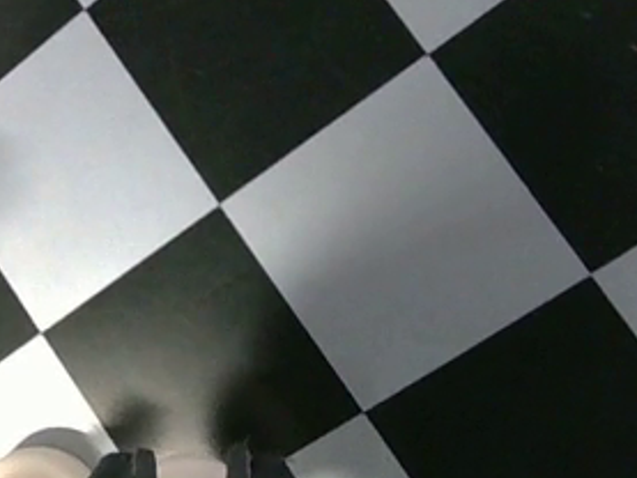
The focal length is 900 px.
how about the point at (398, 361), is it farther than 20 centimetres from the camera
Nope
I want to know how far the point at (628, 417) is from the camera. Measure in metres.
0.111 metres
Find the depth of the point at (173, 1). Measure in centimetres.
11.2 centimetres
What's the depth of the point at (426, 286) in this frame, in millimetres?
112 millimetres
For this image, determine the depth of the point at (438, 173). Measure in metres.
0.110 metres
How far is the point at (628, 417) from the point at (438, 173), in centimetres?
3.5 centimetres
